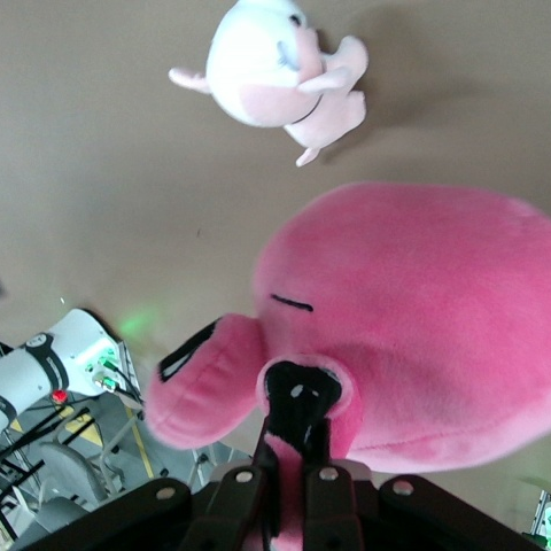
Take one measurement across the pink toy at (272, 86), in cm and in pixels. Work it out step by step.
Actual size: about 9.8 cm
Edge pixels: (248, 123), (311, 29)
Apparent size = sqrt((311 - 248)^2 + (123 - 29)^2) = 113 px
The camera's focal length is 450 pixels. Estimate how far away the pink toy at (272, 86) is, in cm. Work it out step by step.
Depth = focal length * actual size / apparent size = 450 * 9.8 / 113 = 39.0 cm
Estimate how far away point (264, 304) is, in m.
0.215
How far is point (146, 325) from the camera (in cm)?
92.0
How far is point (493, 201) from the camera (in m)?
0.220
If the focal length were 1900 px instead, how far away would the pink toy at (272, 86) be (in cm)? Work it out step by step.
Depth = focal length * actual size / apparent size = 1900 * 9.8 / 113 = 164.8 cm
